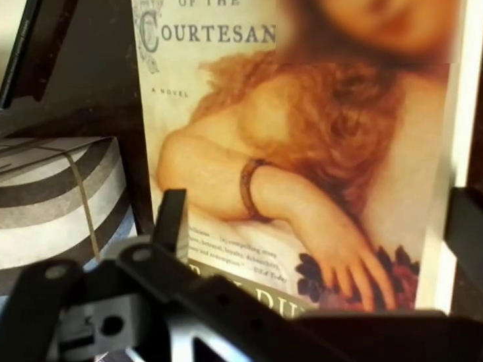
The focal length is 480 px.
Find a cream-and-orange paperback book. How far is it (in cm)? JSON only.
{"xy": [309, 3], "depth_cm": 15.9}
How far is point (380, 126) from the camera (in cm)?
15.6
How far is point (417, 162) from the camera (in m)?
0.15
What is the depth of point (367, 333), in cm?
9.0
